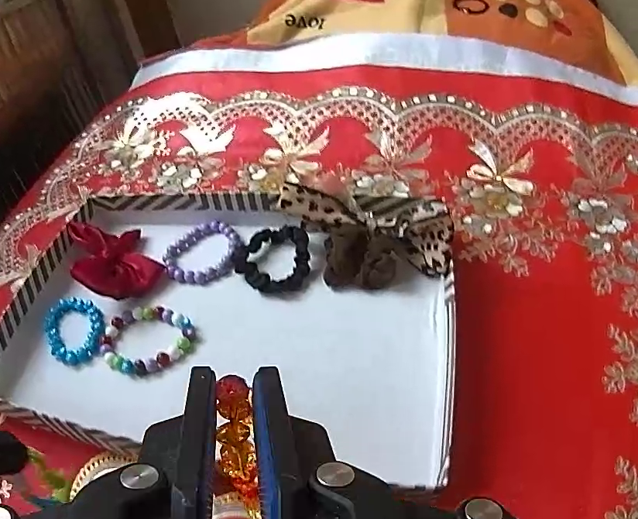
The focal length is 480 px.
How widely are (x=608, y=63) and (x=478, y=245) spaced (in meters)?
0.359

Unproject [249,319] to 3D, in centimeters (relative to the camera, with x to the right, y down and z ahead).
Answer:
(-5.0, 4.4, 34.3)

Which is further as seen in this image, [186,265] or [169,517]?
[186,265]

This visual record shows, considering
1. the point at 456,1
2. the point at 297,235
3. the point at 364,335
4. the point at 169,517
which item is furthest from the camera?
the point at 456,1

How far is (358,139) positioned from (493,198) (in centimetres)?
15.1

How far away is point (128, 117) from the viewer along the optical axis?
0.571 metres

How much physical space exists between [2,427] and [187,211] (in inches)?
9.63

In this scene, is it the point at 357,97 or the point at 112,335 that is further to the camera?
the point at 357,97

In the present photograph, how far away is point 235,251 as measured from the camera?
0.377 m

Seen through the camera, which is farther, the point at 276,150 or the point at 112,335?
the point at 276,150

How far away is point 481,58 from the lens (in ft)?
1.588

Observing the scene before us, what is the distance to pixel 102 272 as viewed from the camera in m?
0.347

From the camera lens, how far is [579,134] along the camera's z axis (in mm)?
437

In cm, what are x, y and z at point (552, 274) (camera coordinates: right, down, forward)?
(18.7, 1.1, 34.7)

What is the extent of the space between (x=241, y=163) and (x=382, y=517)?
455 mm

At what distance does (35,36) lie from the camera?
0.600 m

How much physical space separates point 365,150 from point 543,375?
28.2cm

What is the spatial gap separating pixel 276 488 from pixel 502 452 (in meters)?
0.228

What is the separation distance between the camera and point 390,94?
1.604 ft

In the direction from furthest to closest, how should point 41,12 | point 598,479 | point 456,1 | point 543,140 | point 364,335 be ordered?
point 41,12 → point 456,1 → point 543,140 → point 364,335 → point 598,479

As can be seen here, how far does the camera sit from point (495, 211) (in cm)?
40.4

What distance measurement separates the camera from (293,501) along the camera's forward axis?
0.075 metres

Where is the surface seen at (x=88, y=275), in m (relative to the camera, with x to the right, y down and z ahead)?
(-0.175, 0.012, 0.335)
